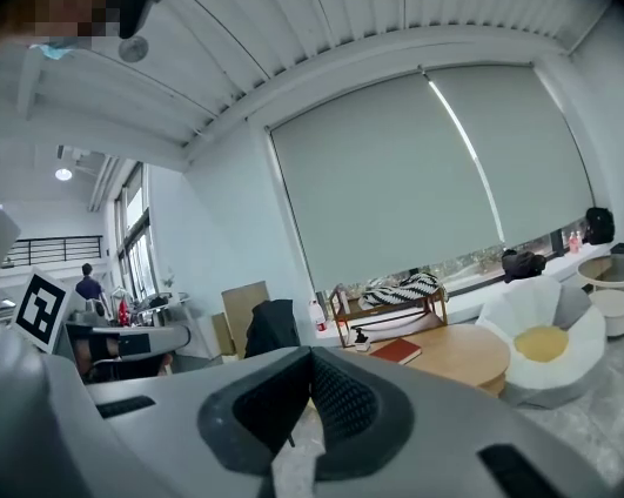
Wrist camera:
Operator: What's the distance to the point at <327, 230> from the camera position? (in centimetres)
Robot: 159.1 cm.
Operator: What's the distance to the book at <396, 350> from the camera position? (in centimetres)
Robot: 76.9 cm.
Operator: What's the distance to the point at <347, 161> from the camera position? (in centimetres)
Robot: 150.9 cm.
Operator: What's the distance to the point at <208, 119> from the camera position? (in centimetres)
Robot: 169.4 cm.
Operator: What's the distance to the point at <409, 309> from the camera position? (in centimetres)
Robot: 139.8 cm.
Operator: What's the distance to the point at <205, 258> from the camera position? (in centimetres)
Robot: 190.1 cm.
